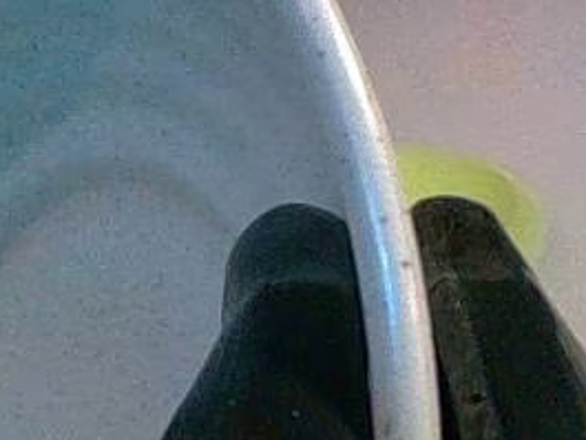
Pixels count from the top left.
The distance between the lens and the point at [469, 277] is 7.2 cm.
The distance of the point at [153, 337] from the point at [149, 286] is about 0.7 cm.
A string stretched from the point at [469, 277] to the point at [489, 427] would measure 1.4 cm.
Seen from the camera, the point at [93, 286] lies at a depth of 13.4 cm.
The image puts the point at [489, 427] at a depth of 6.2 cm.
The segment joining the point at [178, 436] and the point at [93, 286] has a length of 7.1 cm.
